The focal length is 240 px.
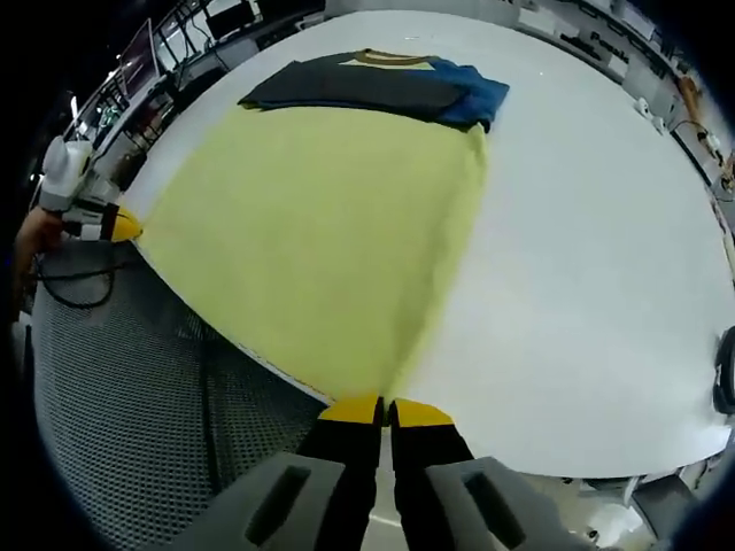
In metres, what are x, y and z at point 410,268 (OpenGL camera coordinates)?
(0.017, 0.012, -0.146)

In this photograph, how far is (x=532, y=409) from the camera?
0.114 m

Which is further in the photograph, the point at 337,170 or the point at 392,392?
the point at 337,170

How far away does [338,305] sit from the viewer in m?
0.144

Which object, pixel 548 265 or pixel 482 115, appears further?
pixel 482 115

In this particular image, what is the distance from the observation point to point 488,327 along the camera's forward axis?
0.434 feet

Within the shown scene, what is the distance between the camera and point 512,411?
11.6 cm

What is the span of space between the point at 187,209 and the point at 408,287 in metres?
0.242

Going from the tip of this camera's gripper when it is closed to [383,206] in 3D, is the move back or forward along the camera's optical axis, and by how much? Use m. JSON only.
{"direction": "forward", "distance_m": 0.033}

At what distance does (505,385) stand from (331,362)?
0.105m

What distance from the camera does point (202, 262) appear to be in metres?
0.165

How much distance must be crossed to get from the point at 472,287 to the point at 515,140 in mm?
162

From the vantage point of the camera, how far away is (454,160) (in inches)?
6.66

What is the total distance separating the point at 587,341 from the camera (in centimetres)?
12.1

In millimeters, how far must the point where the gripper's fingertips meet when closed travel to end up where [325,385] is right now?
45

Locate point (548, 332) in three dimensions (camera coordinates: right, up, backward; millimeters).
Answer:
(107, -29, -127)

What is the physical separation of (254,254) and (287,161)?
93mm

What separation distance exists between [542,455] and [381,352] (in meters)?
0.131

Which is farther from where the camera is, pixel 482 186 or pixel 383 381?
pixel 482 186

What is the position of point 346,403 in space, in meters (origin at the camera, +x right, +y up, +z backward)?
(-0.016, -0.051, -0.098)

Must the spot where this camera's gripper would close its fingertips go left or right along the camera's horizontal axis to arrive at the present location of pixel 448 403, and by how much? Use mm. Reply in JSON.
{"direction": "right", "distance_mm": 26}

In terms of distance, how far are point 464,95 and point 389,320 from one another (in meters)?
0.237

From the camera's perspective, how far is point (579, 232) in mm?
144

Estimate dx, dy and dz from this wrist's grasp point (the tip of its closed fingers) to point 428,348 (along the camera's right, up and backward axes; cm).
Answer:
(1.5, 2.1, -0.5)

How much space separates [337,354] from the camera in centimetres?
13.7
